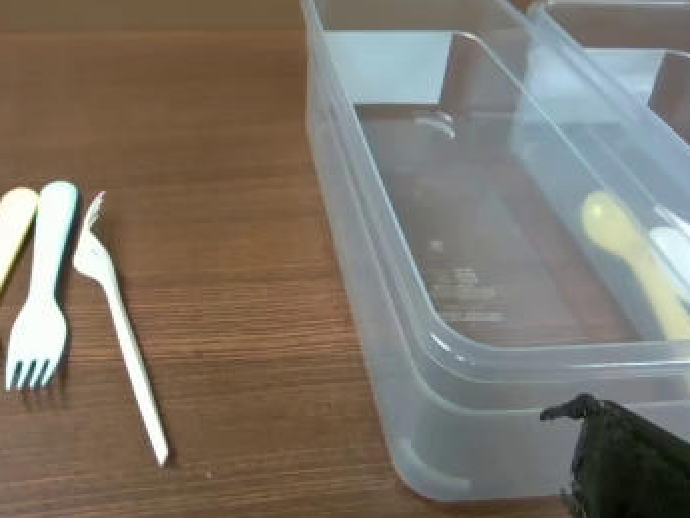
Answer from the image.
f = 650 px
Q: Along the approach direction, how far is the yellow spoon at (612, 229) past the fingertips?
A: That'd be 8.7 inches.
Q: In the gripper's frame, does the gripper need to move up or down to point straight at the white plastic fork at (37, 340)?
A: Shift down.
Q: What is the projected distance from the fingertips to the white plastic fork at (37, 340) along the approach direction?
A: 6.7 inches along the approach axis.
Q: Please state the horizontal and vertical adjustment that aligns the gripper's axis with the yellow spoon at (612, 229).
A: The gripper should go 6.9 inches to the right and 3.4 inches down.
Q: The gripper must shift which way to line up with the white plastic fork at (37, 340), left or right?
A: Left!
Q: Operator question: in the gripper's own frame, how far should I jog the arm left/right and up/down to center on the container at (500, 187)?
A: The in-plane displacement from the gripper axis to the container at (500, 187) amounts to 5.9 inches to the right and 4.1 inches down.
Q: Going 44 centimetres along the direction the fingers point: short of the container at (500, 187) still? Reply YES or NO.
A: NO
